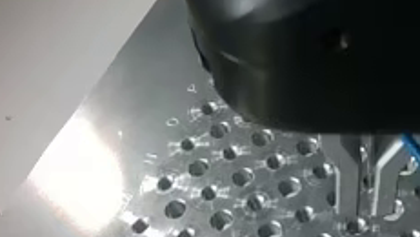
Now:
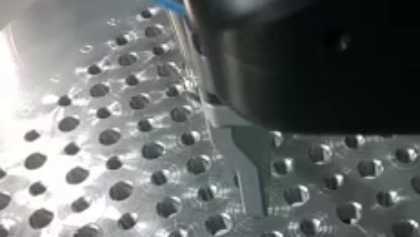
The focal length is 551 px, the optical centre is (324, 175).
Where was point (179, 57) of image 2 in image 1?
hidden
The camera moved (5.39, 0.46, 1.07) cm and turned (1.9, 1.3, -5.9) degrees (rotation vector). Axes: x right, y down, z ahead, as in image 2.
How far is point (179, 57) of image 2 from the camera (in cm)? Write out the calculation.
Match in image 1: hidden, so can't triangulate
Estimated depth ~ 24.1 cm
